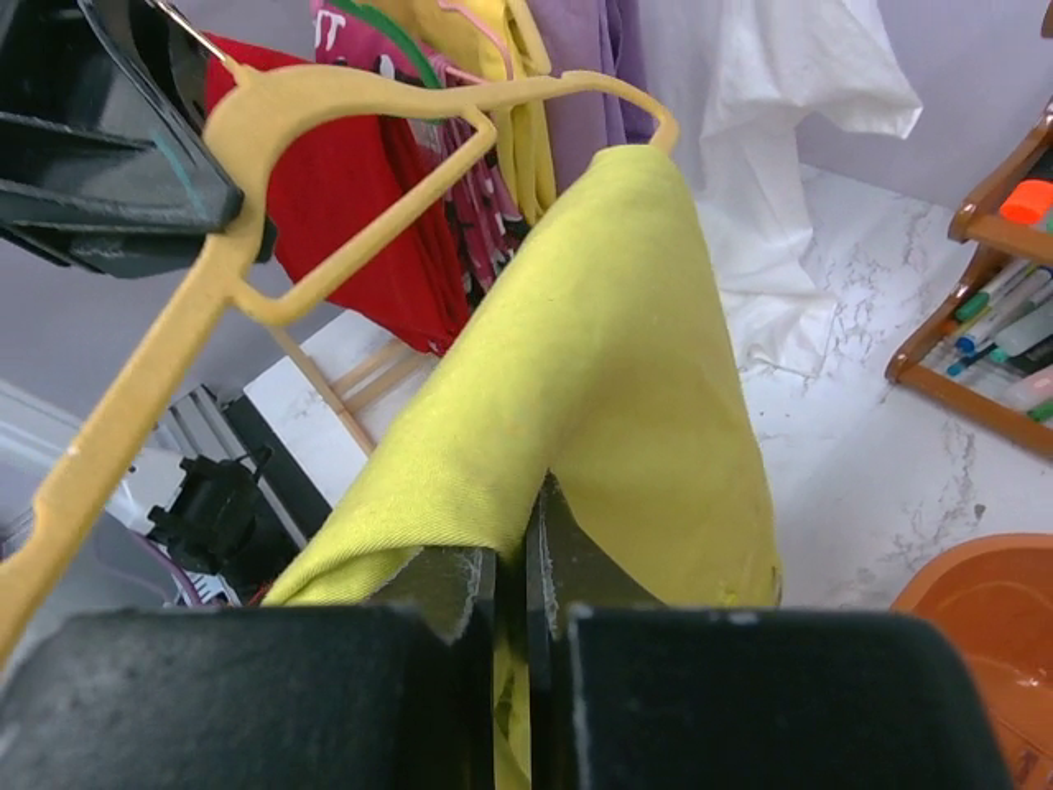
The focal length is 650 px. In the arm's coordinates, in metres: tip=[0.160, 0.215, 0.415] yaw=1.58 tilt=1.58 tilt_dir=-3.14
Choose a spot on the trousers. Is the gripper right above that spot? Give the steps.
Trousers: at (609, 364)
Going straight down, the gripper lands at: (515, 486)
Error right in the picture ≈ 0.026 m
Error up in the picture ≈ 0.023 m
Picture right, in the arm's axes = (cos(yaw), sin(yaw)) = (cos(1.58), sin(1.58)) = (-0.009, 1.000)
Picture up, in the arm's axes = (-sin(yaw), cos(yaw)) = (-1.000, -0.009)
Move = error right × picture right + error up × picture up = 0.026 × (-0.009, 1.000) + 0.023 × (-1.000, -0.009) = (-0.023, 0.026) m
New position = tip + move = (0.160, 0.215) + (-0.023, 0.026) = (0.137, 0.241) m
Distance to move = √((-0.023)² + 0.026²) = 0.035 m
Lined up (within 0.02 m)? 0.035 ≥ 0.02, so no
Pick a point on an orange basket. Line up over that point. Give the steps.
Orange basket: at (986, 609)
Going straight down, the gripper lands at: (515, 486)
Error right in the picture ≈ 0.201 m
Error up in the picture ≈ 0.063 m, after correcting for the viewing angle (in raw pixels, the point is below the landing spot)
Picture right, in the arm's axes = (cos(yaw), sin(yaw)) = (cos(1.58), sin(1.58)) = (-0.009, 1.000)
Picture up, in the arm's axes = (-sin(yaw), cos(yaw)) = (-1.000, -0.009)
Move = error right × picture right + error up × picture up = 0.201 × (-0.009, 1.000) + 0.063 × (-1.000, -0.009) = (-0.065, 0.200) m
New position = tip + move = (0.160, 0.215) + (-0.065, 0.200) = (0.095, 0.415) m
Distance to move = √((-0.065)² + 0.200²) = 0.210 m
Lined up before moving (within 0.02 m)? 0.210 ≥ 0.02, so no
